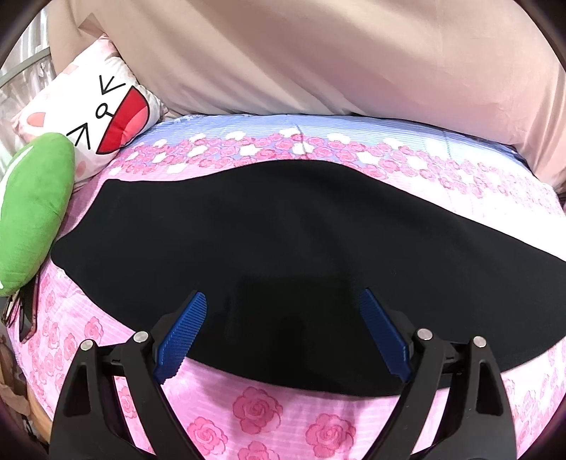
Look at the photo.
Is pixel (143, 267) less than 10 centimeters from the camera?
No.
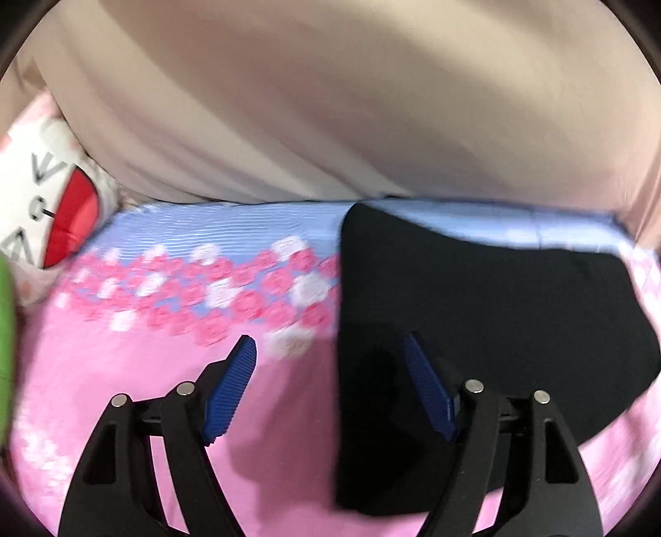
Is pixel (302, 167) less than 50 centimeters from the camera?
Yes.
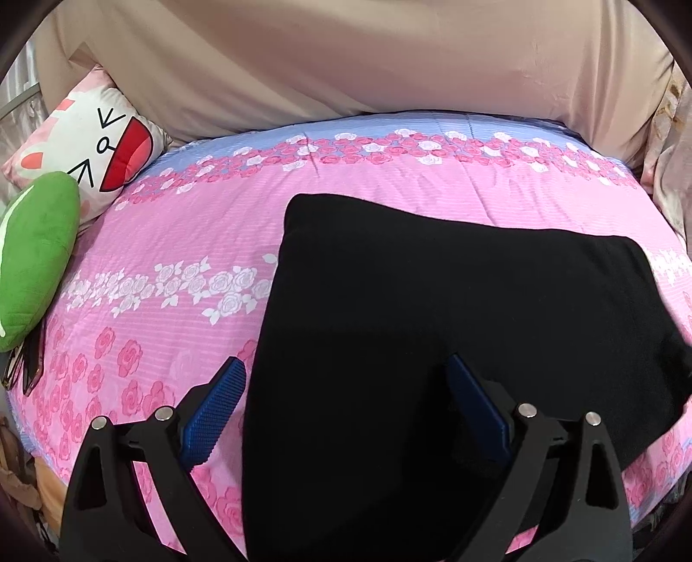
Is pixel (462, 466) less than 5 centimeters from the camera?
No.
